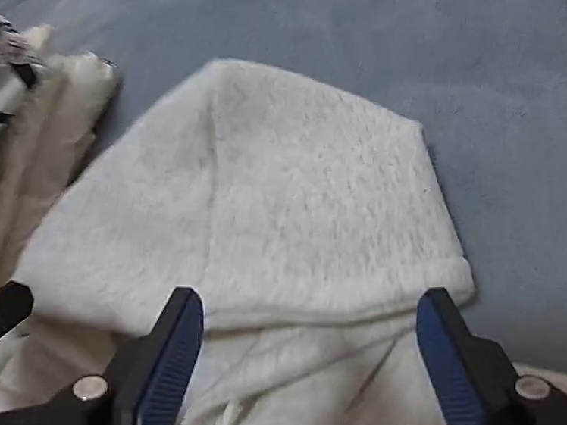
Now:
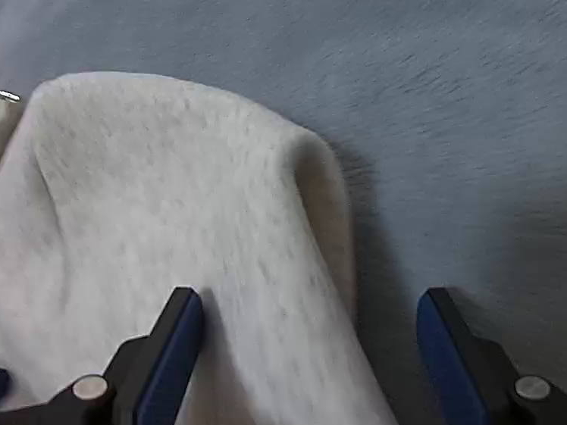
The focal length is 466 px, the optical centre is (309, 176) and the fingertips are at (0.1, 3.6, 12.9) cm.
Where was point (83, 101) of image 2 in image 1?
[258, 78]
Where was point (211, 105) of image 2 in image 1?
[358, 104]
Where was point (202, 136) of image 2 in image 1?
[350, 116]
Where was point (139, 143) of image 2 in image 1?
[299, 112]
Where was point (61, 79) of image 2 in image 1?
[233, 60]
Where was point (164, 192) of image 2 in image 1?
[317, 141]
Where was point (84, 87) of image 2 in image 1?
[259, 69]
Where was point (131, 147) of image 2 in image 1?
[291, 113]
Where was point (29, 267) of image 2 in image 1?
[177, 177]
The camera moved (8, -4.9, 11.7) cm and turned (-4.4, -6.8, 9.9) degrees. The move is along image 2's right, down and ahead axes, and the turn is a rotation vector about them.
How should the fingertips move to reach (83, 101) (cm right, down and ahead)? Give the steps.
Match in image 1: (258, 78)
Lens distortion: too large to triangulate
Depth ≈ 17.6 cm
Right of the camera ≈ -9.4 cm
Down from the camera ≈ -3.2 cm
From the fingertips = (right, down, depth) − fingertips = (-9.4, -3.2, 17.6) − (0.1, 3.6, 12.9) = (-9.5, -6.8, 4.7) cm
Between the fingers? no
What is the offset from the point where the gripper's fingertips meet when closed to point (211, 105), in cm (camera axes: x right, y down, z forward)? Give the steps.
Match in image 1: (358, 104)
Lens distortion: small
Corrected for the turn = (358, 104) rotated by (4.4, 6.8, -9.9) degrees = (399, 53)
Disparity in x = 399 − 211 = 188 px
Pixels from centre = 399 − 309 = 90 px
Depth = (focal length × move right − pixels from centre × move ahead) / disparity = (466 × 8 − 90 × 11.7) / 188 = (3728 − 1053) / 188 = 2675 / 188 = 14.2 cm
Right of the camera = (x − centre x) × depth / focal length = (211 − 309) × 14.2 / 466 = -3.0 cm
Down from the camera = (y − centre y) × depth / focal length = (105 − 176) × 14.2 / 466 = -2.2 cm
From the fingertips = (right, down, depth) − fingertips = (-3.0, -2.2, 14.2) − (0.1, 3.6, 12.9) = (-3.1, -5.8, 1.3) cm
Between the fingers? no
